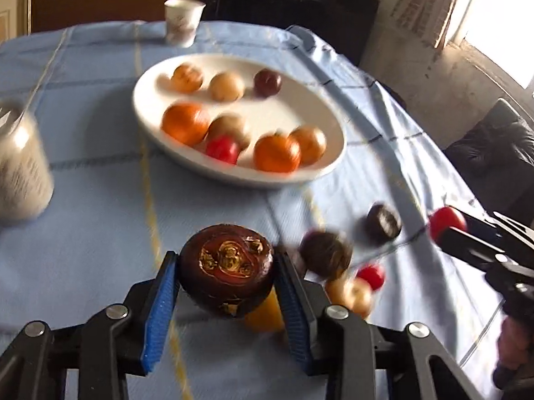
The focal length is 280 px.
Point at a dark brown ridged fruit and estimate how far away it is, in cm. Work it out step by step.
Pixel: (226, 282)
Edges: (176, 270), (273, 270)
Apparent size = 273 − 176 = 97 px
Physical size ≈ 4.0 cm
Distance from the camera = focal length × physical size ÷ apparent size = 280 × 4.0 ÷ 97 = 11.5 cm
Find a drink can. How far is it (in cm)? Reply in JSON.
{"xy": [9, 163], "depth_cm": 15.2}
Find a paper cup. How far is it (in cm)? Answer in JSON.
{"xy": [185, 20], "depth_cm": 43.2}
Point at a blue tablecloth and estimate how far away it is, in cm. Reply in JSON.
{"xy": [102, 218], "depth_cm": 21.9}
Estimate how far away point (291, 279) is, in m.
0.10
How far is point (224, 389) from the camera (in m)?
0.15
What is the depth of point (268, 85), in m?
0.36
